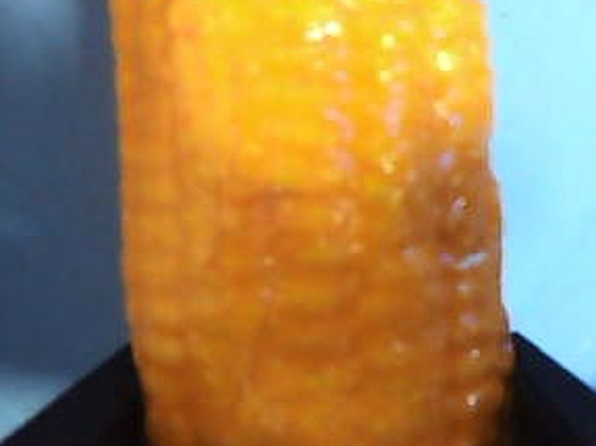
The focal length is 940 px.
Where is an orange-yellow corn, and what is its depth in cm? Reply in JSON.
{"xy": [320, 324], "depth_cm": 9.7}
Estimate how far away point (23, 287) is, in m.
0.135
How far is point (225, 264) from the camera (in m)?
0.099
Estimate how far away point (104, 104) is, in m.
0.137
